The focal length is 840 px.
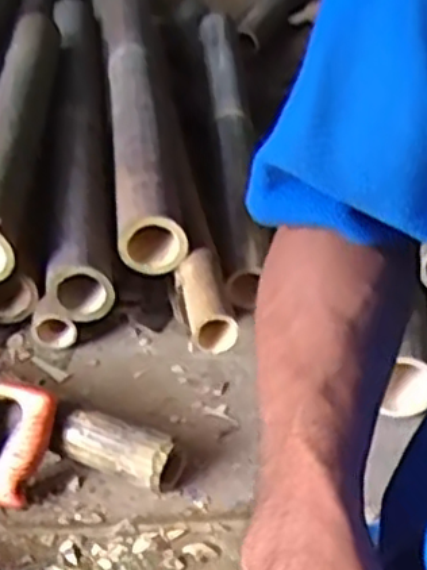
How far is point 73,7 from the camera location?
4.364ft

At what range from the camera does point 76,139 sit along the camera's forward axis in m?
1.07

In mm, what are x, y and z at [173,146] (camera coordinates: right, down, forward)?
(-48, -167, 1050)

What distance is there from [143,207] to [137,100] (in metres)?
0.24

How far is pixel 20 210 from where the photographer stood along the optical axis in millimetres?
904

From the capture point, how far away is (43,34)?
1194 mm

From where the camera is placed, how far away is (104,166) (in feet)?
3.54

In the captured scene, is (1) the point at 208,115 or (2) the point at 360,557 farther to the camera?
(1) the point at 208,115

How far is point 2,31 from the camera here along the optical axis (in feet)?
4.49

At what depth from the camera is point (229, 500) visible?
780 mm

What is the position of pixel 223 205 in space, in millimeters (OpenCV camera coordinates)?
(13, -96, 1049)

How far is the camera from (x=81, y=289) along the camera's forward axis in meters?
0.91

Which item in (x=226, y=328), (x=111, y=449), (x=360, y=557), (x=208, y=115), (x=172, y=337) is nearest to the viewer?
(x=360, y=557)

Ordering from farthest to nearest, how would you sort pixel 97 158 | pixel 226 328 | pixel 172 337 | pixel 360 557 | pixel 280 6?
pixel 280 6 → pixel 97 158 → pixel 172 337 → pixel 226 328 → pixel 360 557

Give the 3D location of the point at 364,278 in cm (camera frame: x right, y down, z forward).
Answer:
(7.1, -0.3, 39.8)

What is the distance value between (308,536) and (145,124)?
0.79 meters

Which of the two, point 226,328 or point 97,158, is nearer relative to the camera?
point 226,328

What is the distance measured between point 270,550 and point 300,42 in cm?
140.5

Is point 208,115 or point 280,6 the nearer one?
point 208,115

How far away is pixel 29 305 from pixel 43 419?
218mm

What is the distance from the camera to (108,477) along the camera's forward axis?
80.6 cm

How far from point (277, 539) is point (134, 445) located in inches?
18.49

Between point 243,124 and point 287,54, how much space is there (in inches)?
18.93
